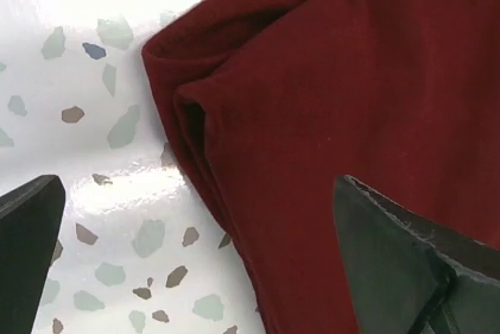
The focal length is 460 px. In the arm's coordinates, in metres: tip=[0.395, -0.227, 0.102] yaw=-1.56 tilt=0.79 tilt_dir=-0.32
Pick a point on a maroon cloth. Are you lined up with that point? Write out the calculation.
Maroon cloth: pixel (425, 71)
Where the gripper would land if it went straight down: (146, 139)
Error right in the picture ≈ 0.154 m
Error up in the picture ≈ 0.033 m
Picture right, in the arm's axes = (cos(yaw), sin(yaw)) = (cos(-1.56), sin(-1.56)) = (0.011, -1.000)
Picture up, in the arm's axes = (-sin(yaw), cos(yaw)) = (1.000, 0.011)
Move = error right · picture right + error up · picture up = 0.154 · (0.011, -1.000) + 0.033 · (1.000, 0.011) = (0.035, -0.154) m
New position = tip + move = (0.395, -0.227) + (0.035, -0.154) = (0.430, -0.381) m
Distance to move = √(0.035² + (-0.154)²) = 0.158 m
Lined up (within 0.02 m)? 0.158 ≥ 0.02, so no
